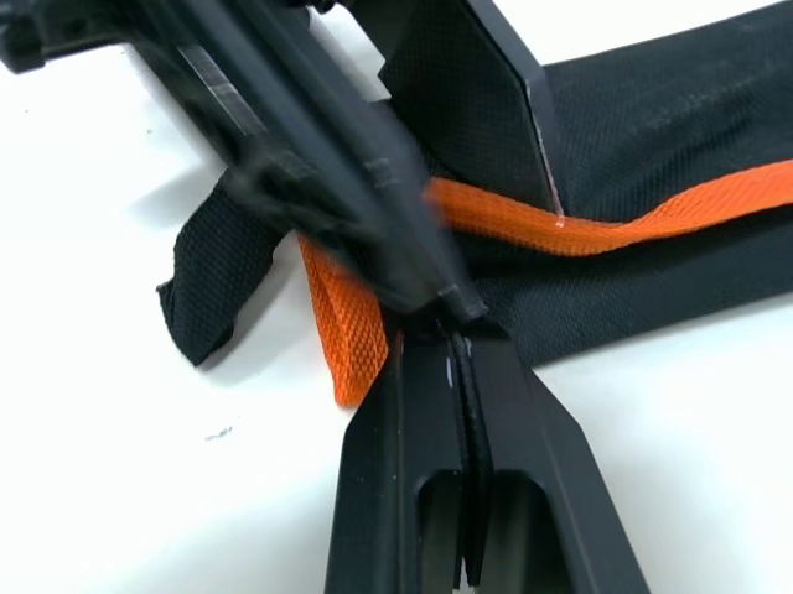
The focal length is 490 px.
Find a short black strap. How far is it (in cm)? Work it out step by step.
Location: (216, 279)
Edge pixels: (174, 340), (246, 212)
Apparent size = √((246 - 174)² + (340 - 212)²) = 147 px
True size ≈ 3.1 cm
Depth = focal length · true size / apparent size = 490 · 3.1 / 147 = 10.3 cm
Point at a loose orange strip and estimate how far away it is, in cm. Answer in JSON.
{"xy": [341, 334], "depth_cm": 10.0}
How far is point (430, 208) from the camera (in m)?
0.08
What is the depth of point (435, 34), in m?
0.10
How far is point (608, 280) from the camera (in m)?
0.10
